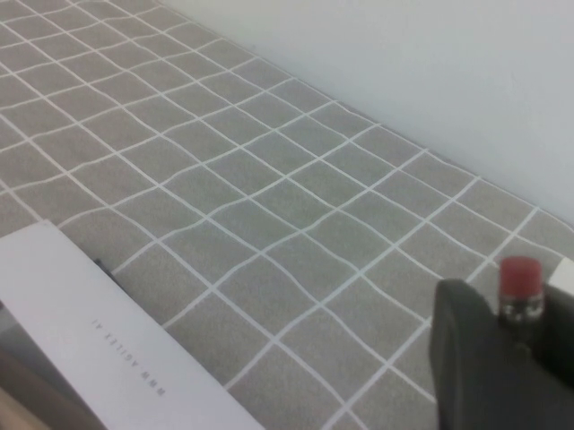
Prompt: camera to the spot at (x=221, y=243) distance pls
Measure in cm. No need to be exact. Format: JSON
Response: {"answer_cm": 32}

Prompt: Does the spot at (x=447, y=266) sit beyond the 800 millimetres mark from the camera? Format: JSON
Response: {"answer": false}

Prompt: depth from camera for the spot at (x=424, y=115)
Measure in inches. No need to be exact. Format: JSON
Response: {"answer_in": 17}

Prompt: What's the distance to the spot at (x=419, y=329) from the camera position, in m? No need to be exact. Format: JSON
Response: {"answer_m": 0.29}

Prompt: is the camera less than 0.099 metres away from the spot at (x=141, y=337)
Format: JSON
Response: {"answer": false}

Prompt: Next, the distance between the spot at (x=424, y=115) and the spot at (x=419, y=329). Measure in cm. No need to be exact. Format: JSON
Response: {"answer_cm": 21}

